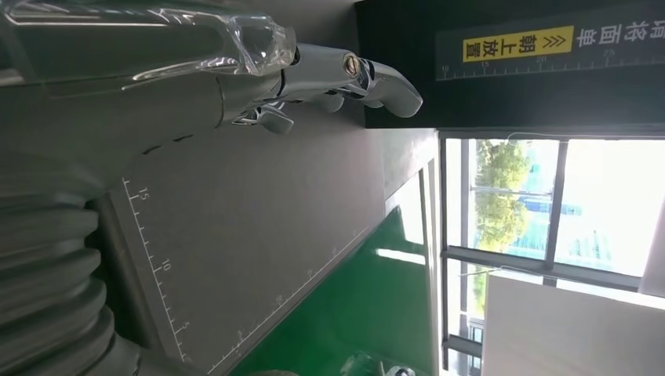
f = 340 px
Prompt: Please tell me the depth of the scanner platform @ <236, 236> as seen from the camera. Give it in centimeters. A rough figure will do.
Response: roughly 23 centimeters

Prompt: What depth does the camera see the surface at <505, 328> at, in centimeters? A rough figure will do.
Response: roughly 150 centimeters

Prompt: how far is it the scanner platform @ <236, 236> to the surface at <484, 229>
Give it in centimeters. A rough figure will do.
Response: roughly 153 centimeters

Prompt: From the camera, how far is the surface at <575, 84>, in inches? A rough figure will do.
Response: roughly 10 inches

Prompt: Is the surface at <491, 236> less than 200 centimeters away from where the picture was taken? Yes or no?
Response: yes

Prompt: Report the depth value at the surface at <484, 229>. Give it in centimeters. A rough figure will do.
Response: roughly 155 centimeters

